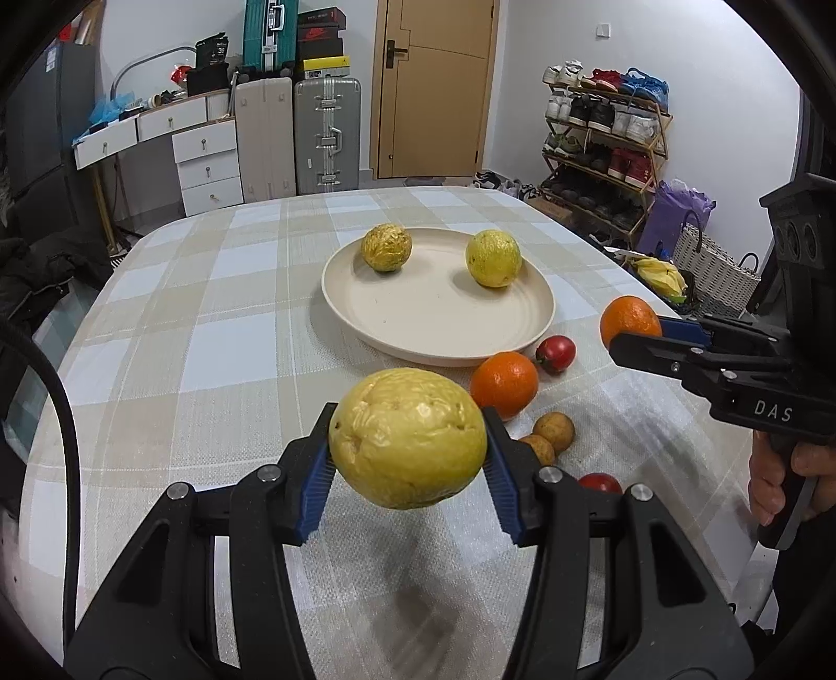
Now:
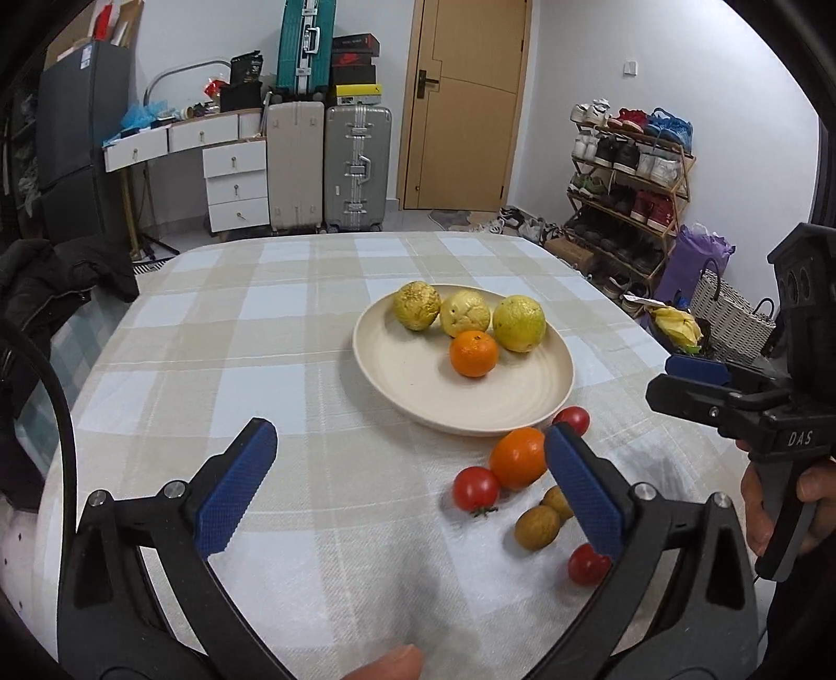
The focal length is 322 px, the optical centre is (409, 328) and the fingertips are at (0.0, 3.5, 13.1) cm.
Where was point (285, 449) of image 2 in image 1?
[256, 395]
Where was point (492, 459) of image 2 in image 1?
[473, 384]
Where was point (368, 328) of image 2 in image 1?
[337, 272]
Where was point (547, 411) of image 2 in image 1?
[529, 339]
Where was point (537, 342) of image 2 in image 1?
[513, 276]
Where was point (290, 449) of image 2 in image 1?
[261, 395]
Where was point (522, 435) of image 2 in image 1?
[502, 358]
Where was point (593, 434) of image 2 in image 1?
[580, 365]
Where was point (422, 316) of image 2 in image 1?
[391, 255]
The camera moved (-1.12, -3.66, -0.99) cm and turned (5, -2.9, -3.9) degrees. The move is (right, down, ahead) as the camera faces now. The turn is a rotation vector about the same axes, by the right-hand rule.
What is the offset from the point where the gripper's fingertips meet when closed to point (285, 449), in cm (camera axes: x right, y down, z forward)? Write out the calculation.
In image 1: (256, 395)
Lens distortion: too large to triangulate
Depth ~ 24.5 cm
Right of the camera ~ -10.6 cm
Down from the camera ~ 10.3 cm
Offset = (right, down, depth) - fingertips = (-10.6, 10.3, 24.5) - (0.0, 3.5, 13.1) = (-10.6, 6.8, 11.4) cm
If I closed now, would that point be between the fingertips? no
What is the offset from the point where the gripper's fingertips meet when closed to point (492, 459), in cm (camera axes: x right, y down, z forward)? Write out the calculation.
In image 1: (473, 384)
Lens distortion: too large to triangulate
Depth ~ 22.8 cm
Right of the camera ~ 6.4 cm
Down from the camera ~ 10.2 cm
Offset = (right, down, depth) - fingertips = (6.4, 10.2, 22.8) - (0.0, 3.5, 13.1) = (6.4, 6.7, 9.7) cm
If I closed now, would that point be between the fingertips? no
